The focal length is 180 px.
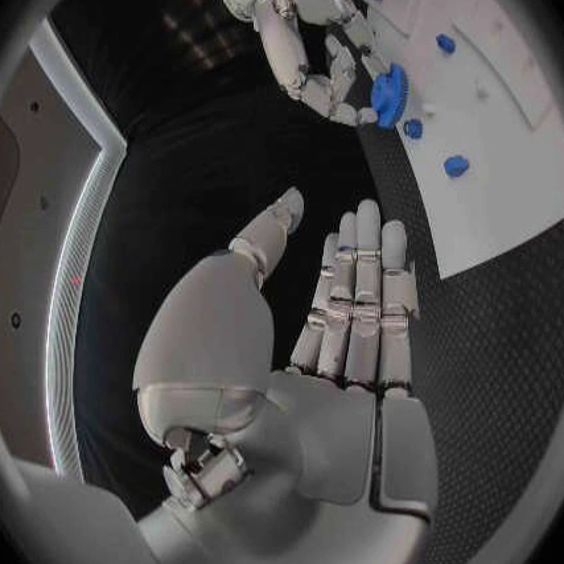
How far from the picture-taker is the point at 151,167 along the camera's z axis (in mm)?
1095

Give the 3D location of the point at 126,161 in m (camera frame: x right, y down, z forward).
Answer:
(-1.507, -0.904, 1.191)

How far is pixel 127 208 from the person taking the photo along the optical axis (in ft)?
3.354

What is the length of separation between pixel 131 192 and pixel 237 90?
110.6 centimetres

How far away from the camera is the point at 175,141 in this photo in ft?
3.695

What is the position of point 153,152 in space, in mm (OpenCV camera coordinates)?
(-1090, -864, 1141)

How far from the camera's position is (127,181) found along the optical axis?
3.641ft

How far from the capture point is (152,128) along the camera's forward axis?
1.210 meters

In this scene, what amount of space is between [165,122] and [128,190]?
0.642 metres

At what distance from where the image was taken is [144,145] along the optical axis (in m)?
1.198

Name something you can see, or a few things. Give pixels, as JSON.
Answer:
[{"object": "gear", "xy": [388, 89]}]

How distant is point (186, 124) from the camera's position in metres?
1.163

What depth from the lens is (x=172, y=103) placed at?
1.105 m
